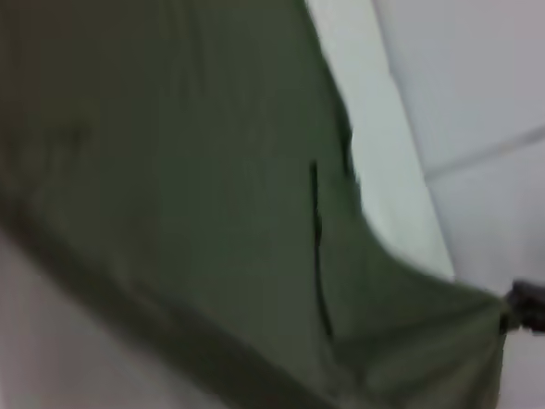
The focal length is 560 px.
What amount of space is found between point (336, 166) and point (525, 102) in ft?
1.288

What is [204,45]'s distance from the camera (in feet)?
1.452

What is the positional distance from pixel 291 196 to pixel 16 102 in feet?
0.854

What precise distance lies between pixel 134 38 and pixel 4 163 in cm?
14.6

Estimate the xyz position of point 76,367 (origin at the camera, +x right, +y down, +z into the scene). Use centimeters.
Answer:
(-8.9, 7.5, 25.9)

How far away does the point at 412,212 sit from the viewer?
78.5 cm

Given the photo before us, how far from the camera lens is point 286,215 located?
47.3 centimetres

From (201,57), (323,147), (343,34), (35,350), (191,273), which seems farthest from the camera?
(343,34)

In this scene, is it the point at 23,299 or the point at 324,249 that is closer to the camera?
the point at 23,299

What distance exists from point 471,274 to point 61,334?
0.742 metres

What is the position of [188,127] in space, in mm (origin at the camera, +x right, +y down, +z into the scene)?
(-59, -54, 392)

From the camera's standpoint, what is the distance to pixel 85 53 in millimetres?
326

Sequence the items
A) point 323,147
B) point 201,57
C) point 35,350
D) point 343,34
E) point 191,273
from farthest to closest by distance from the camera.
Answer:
point 343,34 → point 323,147 → point 201,57 → point 191,273 → point 35,350

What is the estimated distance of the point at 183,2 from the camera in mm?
436

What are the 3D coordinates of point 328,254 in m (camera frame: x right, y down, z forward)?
(0.052, 0.045, 0.515)

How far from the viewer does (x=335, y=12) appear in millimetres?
758

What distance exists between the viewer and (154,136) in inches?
14.04

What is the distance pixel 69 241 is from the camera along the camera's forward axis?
0.278 meters

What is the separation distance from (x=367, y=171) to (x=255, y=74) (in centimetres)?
23.3

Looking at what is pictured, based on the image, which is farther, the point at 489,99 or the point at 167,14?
the point at 489,99

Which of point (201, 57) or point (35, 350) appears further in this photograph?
point (201, 57)

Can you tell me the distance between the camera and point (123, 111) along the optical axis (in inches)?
13.33

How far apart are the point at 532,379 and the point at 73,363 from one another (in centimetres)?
76.5
